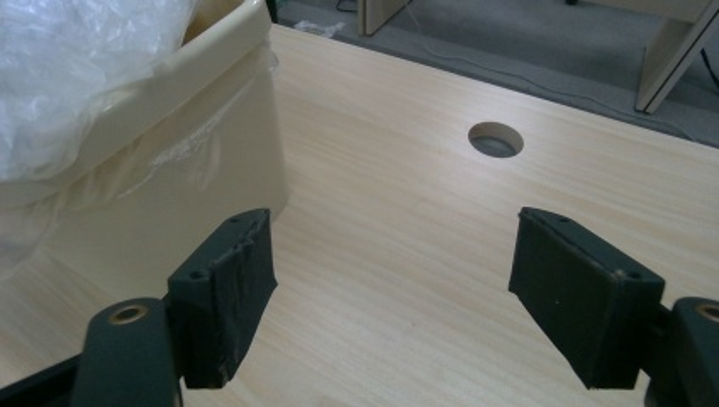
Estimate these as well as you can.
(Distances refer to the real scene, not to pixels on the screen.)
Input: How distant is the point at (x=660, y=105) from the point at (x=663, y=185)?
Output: ~58.8 inches
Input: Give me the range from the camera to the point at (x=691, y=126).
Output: ~53.1 inches
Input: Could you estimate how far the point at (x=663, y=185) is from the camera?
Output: ~12.0 inches
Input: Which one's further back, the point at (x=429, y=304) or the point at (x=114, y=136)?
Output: The point at (x=429, y=304)
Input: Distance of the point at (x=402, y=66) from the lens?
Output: ~16.5 inches
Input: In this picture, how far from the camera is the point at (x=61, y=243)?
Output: ~5.9 inches
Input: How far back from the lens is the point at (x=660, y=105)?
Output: ~55.9 inches
